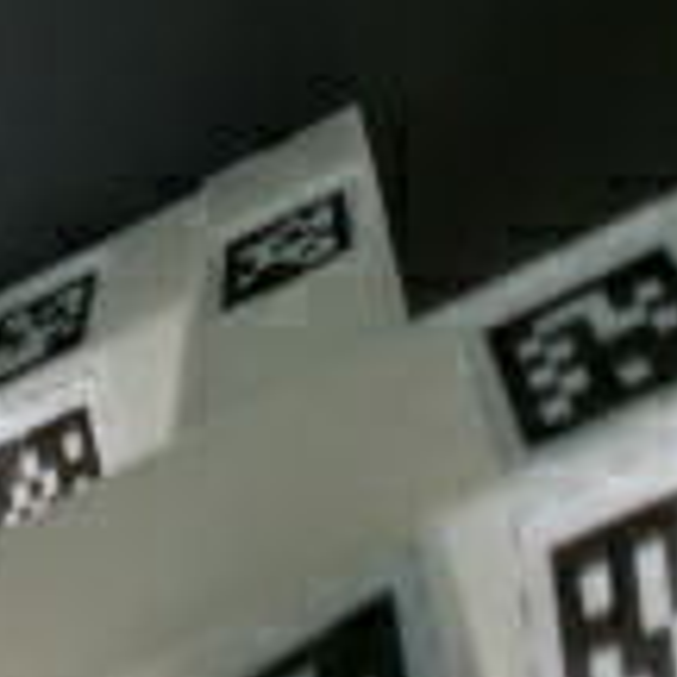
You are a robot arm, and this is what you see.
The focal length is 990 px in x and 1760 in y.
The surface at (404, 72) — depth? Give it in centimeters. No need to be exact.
18 cm
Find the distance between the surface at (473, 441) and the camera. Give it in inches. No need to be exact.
4 in
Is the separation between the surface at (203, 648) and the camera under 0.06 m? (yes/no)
No
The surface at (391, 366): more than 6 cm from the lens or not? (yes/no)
Yes
